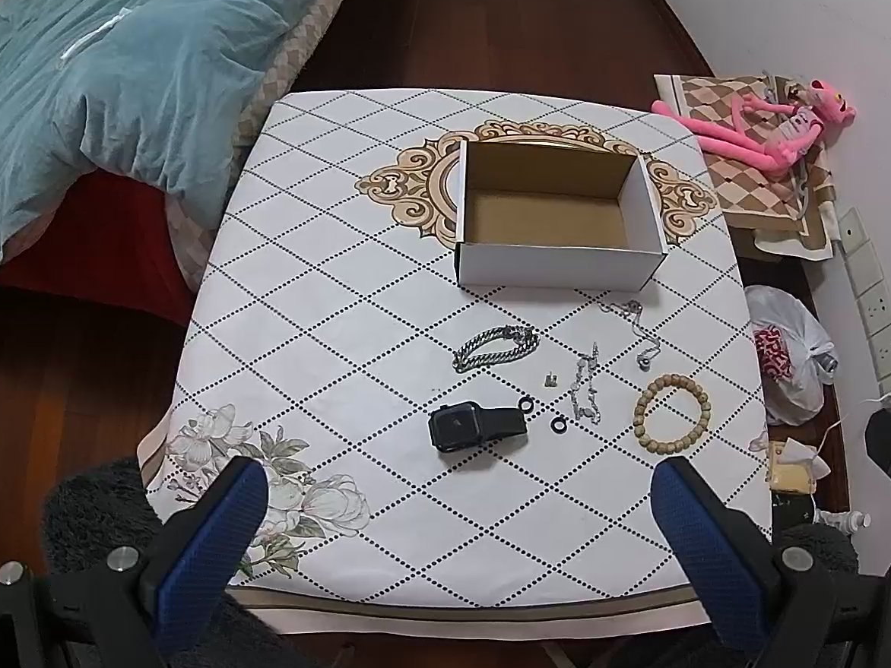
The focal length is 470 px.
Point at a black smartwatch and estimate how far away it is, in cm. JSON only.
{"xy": [462, 425], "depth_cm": 33.1}
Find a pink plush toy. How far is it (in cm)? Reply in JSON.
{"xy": [822, 113], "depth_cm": 67.7}
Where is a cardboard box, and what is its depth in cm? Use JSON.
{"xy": [543, 213], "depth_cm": 46.6}
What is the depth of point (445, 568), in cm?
32.8
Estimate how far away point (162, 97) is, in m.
0.39
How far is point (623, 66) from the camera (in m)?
1.31
